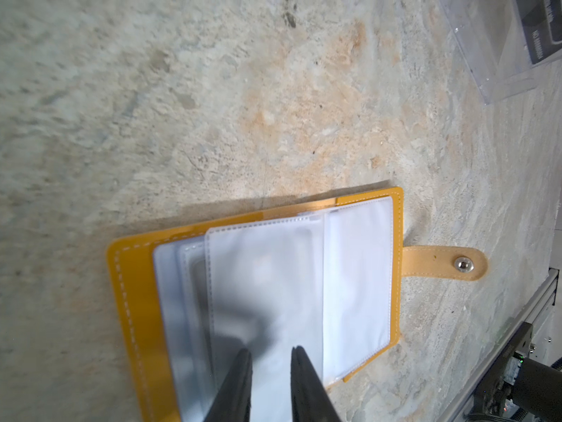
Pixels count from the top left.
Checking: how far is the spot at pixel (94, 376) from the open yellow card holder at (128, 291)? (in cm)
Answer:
2.8 cm
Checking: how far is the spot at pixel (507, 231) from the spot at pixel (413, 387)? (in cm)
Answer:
22.7 cm
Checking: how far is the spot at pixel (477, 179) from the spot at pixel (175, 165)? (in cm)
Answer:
27.3 cm
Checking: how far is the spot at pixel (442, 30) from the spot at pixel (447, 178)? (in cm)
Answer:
9.9 cm
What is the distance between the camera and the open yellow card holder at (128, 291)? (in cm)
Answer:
7.3 cm
